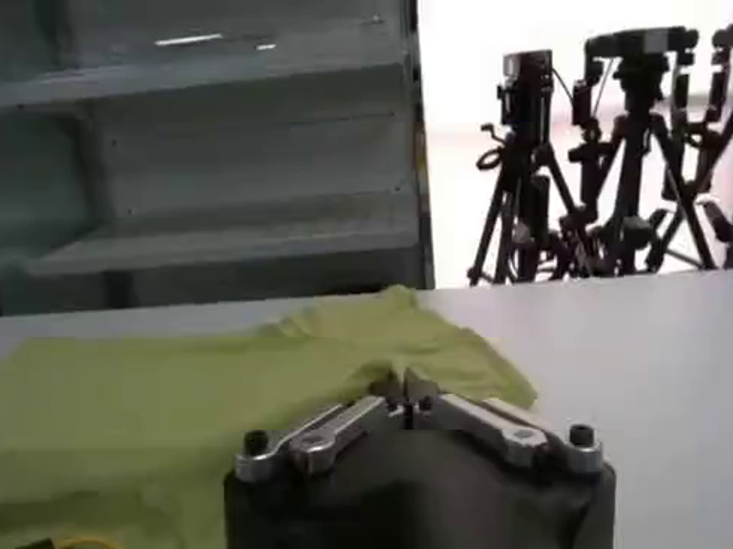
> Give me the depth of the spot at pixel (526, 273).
112 cm
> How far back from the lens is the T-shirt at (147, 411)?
41 cm
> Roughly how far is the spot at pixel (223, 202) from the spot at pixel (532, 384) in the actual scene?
121 cm
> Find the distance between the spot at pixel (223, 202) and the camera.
143 cm
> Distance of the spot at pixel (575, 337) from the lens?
44 cm
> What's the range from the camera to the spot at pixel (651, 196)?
137 cm
